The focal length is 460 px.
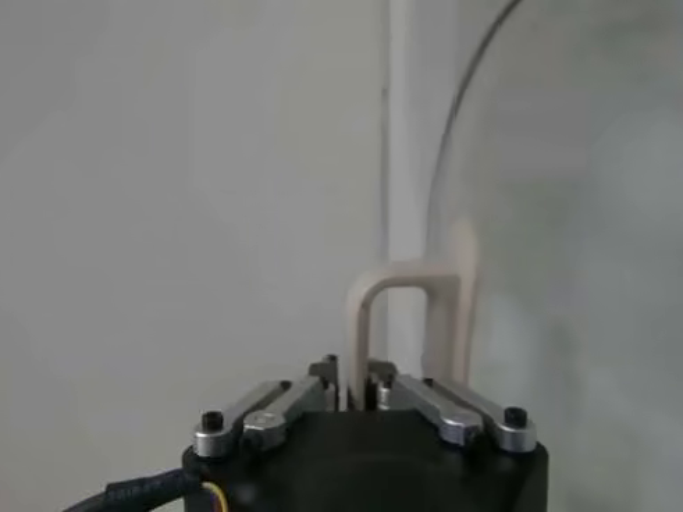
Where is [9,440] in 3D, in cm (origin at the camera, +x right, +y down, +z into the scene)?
(-40.4, 22.4, 53.3)

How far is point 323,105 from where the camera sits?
503mm

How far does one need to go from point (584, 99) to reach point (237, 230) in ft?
1.291

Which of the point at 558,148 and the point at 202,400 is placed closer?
the point at 558,148

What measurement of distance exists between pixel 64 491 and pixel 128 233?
1.140 ft

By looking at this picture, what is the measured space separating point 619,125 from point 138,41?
0.458 meters

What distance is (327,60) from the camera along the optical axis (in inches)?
19.45

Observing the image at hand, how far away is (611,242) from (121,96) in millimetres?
471

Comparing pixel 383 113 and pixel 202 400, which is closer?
pixel 383 113

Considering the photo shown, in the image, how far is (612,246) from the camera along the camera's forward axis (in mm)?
184

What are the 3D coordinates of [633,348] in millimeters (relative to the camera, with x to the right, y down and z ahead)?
(110, 35, 175)

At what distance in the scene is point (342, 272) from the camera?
547 mm

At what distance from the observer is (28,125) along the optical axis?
0.463 metres

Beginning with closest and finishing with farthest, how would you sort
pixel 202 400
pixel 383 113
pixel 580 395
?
pixel 580 395 < pixel 383 113 < pixel 202 400

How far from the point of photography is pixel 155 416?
1.810 feet

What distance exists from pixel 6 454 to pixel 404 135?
0.599m

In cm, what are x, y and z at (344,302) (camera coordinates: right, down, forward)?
(0.3, 5.6, 55.5)

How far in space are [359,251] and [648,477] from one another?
395 millimetres

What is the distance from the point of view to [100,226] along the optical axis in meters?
0.495

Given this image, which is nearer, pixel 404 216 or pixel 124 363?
pixel 404 216

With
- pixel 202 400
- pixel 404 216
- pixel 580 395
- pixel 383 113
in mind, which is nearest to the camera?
pixel 580 395

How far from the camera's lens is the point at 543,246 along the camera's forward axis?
229 millimetres

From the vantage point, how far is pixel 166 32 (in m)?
0.463
